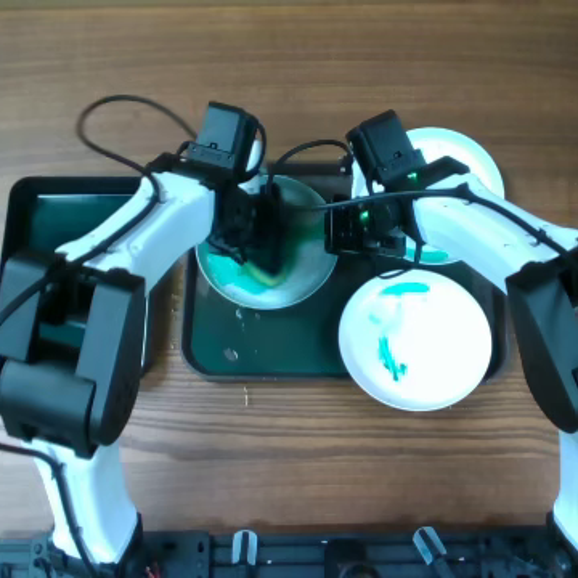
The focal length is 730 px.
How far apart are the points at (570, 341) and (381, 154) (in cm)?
31.6
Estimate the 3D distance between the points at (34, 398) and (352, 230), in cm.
44.7
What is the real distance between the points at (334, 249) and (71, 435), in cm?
41.8
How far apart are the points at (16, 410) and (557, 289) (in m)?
0.379
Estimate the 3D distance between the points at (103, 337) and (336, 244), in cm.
39.8
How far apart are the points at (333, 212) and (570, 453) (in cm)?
38.1
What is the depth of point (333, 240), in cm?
83.8
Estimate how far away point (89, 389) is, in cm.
49.3
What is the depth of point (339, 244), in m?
0.841
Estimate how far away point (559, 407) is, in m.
0.523
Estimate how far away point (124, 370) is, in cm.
50.4
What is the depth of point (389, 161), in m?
0.746
